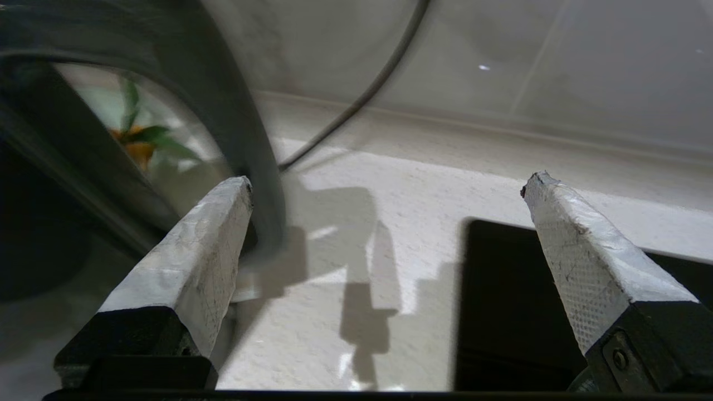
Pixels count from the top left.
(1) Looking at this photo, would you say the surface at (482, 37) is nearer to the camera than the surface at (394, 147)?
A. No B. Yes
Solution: B
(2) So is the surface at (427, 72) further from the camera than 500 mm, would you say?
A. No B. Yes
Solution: A
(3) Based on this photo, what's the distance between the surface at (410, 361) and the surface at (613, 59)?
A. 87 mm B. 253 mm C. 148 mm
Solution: B
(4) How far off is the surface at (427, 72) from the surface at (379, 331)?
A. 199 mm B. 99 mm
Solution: A
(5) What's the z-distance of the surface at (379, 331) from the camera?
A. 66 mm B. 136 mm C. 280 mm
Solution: C
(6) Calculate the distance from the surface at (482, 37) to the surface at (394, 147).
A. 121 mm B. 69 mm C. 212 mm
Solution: A
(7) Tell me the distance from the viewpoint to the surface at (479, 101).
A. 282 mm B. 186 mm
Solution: A
